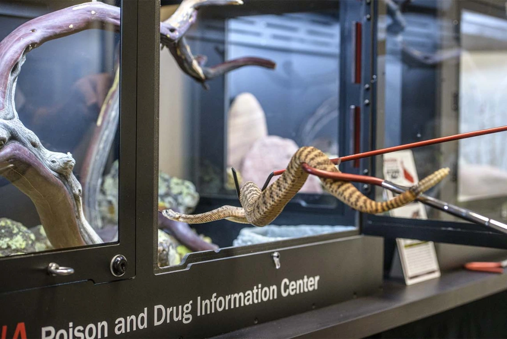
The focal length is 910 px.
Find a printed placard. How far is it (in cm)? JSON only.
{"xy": [409, 248], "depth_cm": 196.2}
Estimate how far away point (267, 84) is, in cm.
218.1
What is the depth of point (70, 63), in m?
1.425
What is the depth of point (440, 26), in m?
2.141
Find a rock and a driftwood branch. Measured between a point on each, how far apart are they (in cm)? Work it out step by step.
Rock: pixel (283, 233), depth ≈ 182.0 cm
Driftwood branch: pixel (100, 151), depth ≈ 151.0 cm
Gap in the image plane ≈ 35.0 cm
Depth gap = 182.0 − 151.0 = 31.0 cm
Distance = √(gap in the image plane² + depth gap²) = √(35.0² + 31.0²) = 46.8 cm
